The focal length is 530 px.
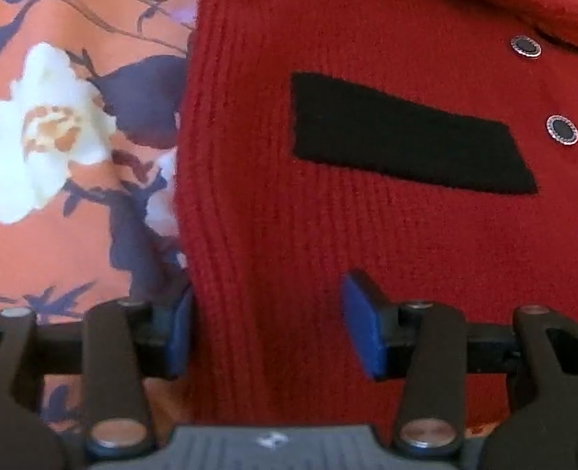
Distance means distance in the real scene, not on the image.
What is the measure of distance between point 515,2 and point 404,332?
300 mm

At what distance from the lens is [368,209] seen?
20.1cm

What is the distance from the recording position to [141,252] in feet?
0.534

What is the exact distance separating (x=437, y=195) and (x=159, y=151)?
0.376 feet

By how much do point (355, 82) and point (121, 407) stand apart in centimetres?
20.0

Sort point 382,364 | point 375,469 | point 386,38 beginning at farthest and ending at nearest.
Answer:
1. point 386,38
2. point 382,364
3. point 375,469

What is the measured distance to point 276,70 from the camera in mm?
221

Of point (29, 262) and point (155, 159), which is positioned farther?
point (155, 159)

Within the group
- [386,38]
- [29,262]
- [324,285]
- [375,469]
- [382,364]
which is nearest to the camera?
[375,469]

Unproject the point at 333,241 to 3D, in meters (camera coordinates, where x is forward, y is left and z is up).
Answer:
(0.190, -0.016, -0.002)

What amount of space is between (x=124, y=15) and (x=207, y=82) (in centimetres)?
6.5

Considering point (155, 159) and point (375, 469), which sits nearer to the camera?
point (375, 469)

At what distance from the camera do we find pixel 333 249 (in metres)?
0.188

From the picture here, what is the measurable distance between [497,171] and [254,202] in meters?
0.122

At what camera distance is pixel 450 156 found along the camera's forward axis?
22.9 cm

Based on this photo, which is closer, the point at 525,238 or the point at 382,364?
the point at 382,364

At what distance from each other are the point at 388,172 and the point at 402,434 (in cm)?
16.0

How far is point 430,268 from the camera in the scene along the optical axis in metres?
0.196

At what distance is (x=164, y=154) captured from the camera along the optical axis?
192mm

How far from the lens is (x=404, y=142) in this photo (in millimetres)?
224

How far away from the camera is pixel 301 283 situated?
6.97 inches

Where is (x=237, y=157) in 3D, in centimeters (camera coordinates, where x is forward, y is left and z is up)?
(18.9, 1.9, 2.8)

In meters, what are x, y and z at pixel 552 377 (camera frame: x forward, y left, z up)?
(0.073, -0.041, -0.023)
